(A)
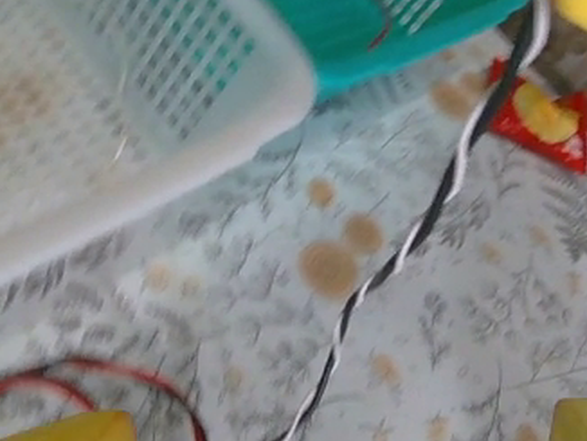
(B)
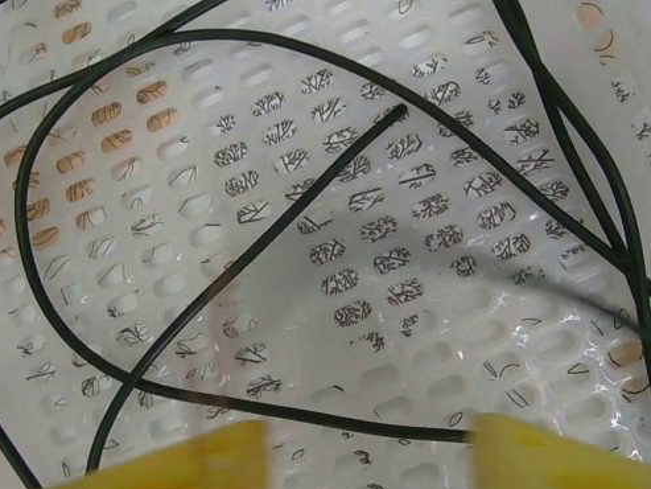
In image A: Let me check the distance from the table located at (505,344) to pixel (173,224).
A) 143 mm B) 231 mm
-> B
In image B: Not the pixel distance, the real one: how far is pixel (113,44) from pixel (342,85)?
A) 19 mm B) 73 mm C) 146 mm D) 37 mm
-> B
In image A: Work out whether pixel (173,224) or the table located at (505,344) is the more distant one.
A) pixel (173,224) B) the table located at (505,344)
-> B
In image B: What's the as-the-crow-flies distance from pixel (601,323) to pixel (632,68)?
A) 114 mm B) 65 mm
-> B
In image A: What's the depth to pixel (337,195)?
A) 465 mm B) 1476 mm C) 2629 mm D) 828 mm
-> A
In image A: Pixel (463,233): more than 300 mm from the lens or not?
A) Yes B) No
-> A
